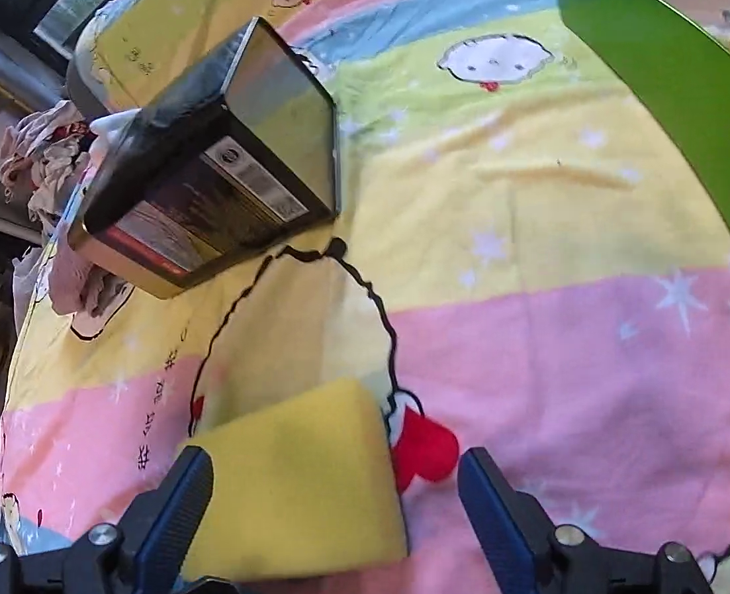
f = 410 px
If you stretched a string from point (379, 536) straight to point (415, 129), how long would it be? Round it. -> around 21 centimeters
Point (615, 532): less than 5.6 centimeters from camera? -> no
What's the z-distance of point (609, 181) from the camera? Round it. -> around 16 centimeters
